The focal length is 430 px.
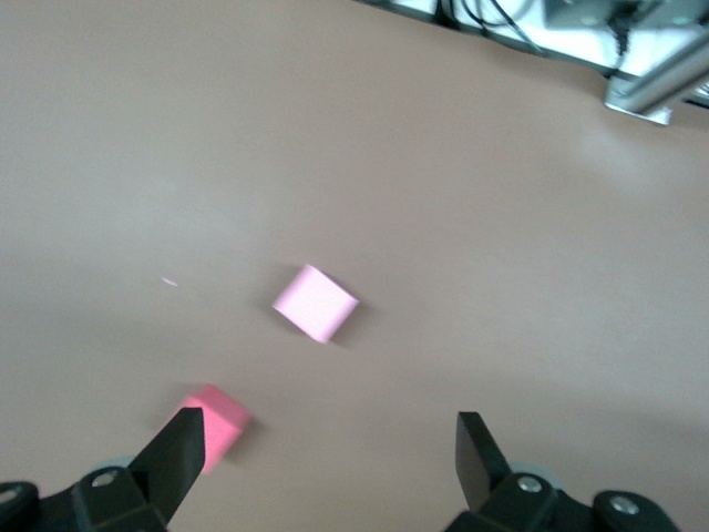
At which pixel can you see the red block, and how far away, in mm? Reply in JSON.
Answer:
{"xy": [216, 420], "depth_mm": 452}

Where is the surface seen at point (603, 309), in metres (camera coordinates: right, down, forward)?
(0.309, 0.049, 0.537)

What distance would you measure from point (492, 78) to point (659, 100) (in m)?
0.194

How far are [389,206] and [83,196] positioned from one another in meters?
0.373

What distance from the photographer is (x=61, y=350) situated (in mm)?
508

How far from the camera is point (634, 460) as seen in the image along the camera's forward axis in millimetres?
530

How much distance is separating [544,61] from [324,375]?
19.16 inches

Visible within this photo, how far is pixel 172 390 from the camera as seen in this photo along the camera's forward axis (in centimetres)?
51.1

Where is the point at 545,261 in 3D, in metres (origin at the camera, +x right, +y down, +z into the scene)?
(0.235, -0.012, 0.537)

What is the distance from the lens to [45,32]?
0.525 metres

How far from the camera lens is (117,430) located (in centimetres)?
50.7

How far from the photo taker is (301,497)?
51.1 cm

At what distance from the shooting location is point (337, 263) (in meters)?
0.527

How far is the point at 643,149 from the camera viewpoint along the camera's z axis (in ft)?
1.800

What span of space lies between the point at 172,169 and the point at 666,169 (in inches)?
24.63
